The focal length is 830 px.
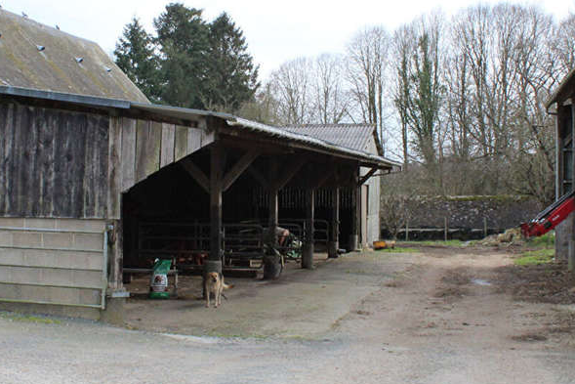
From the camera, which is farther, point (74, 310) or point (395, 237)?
point (395, 237)

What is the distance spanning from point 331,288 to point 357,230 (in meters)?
11.4

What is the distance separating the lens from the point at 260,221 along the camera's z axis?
1951cm

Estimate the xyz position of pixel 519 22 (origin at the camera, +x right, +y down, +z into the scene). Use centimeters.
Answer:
(1166, -851, 4199)

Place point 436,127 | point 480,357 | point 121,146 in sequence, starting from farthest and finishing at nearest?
point 436,127, point 121,146, point 480,357

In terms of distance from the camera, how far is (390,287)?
15799 mm

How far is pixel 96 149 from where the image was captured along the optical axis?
1011cm

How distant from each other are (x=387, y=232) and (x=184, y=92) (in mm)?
16787

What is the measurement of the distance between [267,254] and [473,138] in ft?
85.6

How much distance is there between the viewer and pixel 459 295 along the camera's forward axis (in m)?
14.6

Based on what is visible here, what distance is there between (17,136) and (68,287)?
80.2 inches

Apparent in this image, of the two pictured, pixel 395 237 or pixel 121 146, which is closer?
pixel 121 146

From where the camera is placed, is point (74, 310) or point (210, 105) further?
point (210, 105)

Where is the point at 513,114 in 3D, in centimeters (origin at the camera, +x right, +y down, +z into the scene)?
(1025, -352, 3814)

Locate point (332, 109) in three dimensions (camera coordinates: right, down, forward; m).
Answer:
(2.64, -4.85, 49.07)

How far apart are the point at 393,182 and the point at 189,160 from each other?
24848 millimetres

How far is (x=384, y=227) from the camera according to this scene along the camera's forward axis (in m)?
32.9

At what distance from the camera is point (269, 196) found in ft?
53.9

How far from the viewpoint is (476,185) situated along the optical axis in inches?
1455

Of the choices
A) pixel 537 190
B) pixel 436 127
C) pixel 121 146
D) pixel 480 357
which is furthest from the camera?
pixel 436 127

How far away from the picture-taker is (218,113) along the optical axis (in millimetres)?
10289

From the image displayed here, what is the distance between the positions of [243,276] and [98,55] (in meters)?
17.7

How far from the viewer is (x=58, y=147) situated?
1027 cm
